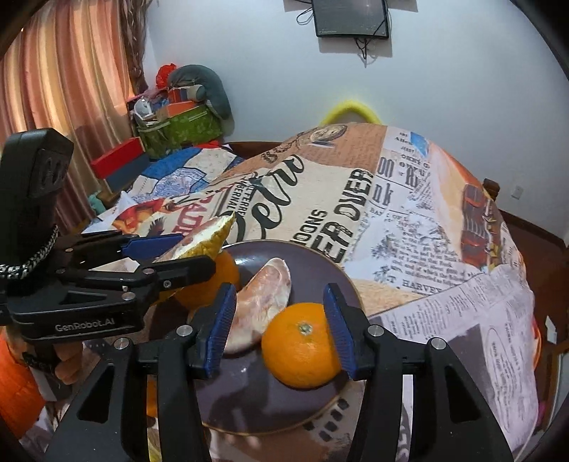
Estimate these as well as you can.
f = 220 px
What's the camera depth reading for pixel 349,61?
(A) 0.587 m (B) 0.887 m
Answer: (B)
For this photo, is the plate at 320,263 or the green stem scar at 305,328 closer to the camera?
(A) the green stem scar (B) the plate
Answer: (A)
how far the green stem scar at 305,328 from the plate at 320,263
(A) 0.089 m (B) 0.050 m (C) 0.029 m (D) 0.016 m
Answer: (A)
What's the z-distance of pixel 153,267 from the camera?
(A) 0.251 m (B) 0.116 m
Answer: (B)
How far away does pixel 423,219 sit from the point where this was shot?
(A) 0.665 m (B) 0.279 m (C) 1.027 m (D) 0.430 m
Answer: (B)
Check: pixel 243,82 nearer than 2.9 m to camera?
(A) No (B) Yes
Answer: (B)
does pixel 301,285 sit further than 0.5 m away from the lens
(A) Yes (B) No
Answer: (B)
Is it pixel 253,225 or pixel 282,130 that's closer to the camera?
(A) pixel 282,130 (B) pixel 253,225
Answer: (B)
